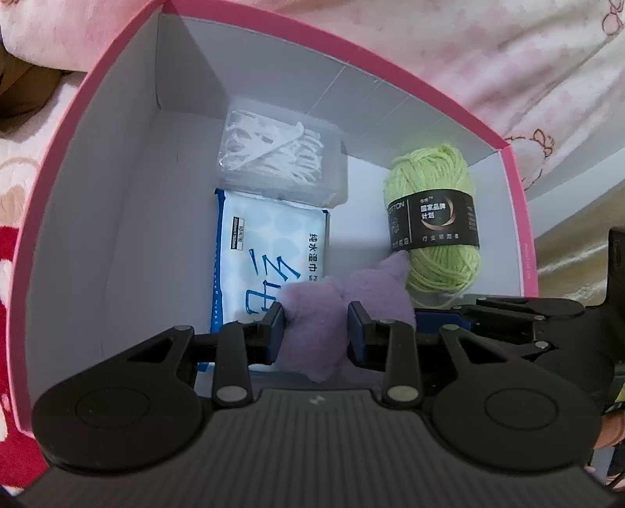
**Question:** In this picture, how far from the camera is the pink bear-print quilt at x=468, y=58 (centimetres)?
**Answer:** 17.3cm

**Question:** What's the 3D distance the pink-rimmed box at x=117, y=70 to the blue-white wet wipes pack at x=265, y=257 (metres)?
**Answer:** 0.139m

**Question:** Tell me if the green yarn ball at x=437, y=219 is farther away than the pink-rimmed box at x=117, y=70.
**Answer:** yep

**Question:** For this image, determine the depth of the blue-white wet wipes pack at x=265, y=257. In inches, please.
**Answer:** 7.1in

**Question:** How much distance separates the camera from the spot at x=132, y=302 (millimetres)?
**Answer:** 153mm

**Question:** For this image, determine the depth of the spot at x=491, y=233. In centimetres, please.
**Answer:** 21.6cm

